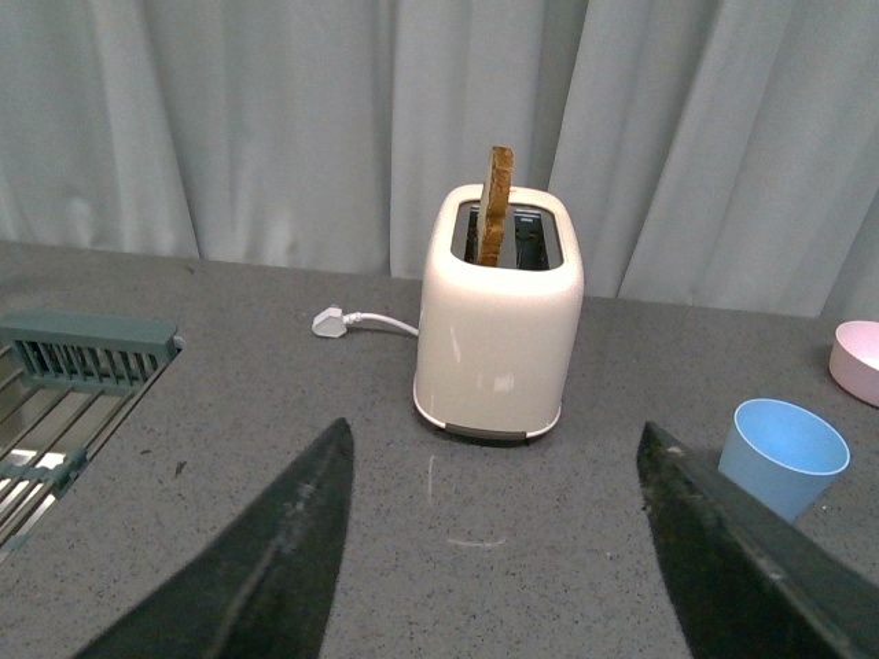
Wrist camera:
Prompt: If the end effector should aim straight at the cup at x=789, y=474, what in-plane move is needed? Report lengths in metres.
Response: Right: 0.228 m; down: 0.199 m

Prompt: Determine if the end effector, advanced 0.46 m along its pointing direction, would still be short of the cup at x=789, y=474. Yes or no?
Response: No

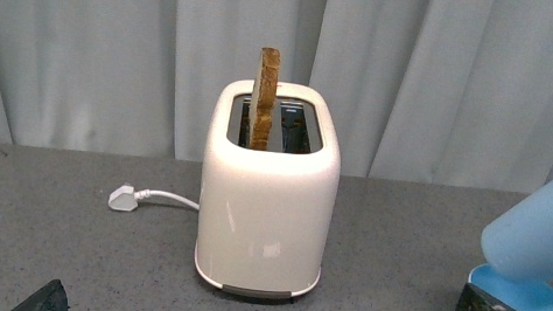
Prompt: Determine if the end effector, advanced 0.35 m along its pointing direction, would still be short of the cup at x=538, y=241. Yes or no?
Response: No

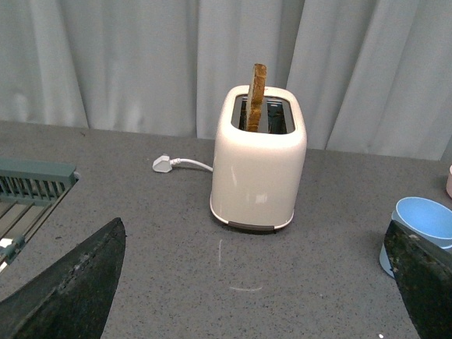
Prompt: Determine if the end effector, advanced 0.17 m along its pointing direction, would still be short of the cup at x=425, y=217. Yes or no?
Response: Yes

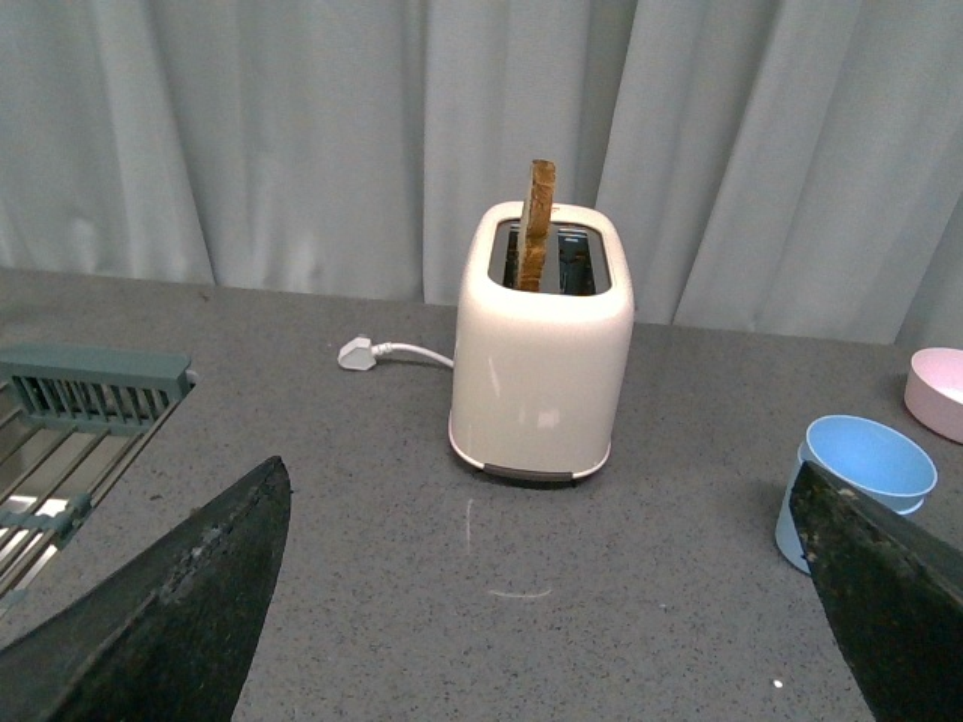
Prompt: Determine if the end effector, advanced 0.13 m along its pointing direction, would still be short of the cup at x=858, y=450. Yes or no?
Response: Yes

